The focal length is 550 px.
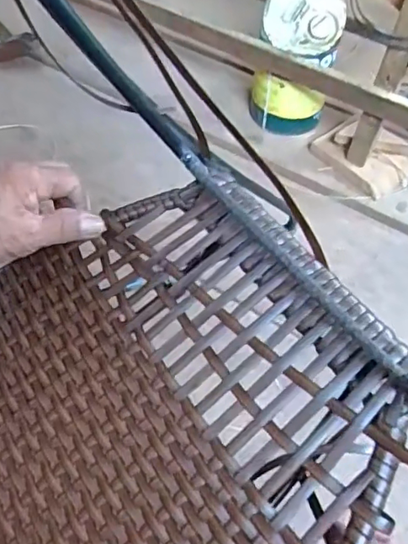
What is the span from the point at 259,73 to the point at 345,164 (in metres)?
0.26

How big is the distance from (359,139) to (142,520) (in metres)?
0.95

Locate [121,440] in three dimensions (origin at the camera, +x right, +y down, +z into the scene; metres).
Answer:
(-0.051, 0.104, 0.349)

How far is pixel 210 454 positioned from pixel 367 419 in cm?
9.2

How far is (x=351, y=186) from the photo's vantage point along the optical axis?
1128 mm

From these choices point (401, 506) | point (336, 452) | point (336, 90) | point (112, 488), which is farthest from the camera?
point (336, 90)

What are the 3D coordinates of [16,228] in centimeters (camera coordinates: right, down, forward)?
(-12.5, -3.0, 36.7)

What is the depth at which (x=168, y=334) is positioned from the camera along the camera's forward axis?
14.12 inches

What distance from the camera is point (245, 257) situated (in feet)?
1.18

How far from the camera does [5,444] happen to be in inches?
14.88

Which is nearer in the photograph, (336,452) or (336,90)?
(336,452)

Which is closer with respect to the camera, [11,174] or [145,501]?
[145,501]

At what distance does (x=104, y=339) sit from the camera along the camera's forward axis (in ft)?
1.23

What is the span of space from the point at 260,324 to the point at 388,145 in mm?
961

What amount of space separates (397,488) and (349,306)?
619 millimetres

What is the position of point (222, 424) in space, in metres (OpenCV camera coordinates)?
(0.011, 0.090, 0.330)

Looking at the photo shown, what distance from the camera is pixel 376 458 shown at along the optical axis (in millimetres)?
299

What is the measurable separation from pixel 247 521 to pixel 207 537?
0.03 m

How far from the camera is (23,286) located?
1.348ft

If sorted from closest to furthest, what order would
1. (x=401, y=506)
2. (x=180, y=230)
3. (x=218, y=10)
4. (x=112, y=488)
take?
(x=112, y=488) < (x=180, y=230) < (x=401, y=506) < (x=218, y=10)

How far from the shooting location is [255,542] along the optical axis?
304mm

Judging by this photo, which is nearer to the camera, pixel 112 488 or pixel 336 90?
pixel 112 488

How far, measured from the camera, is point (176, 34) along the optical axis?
3.732 ft
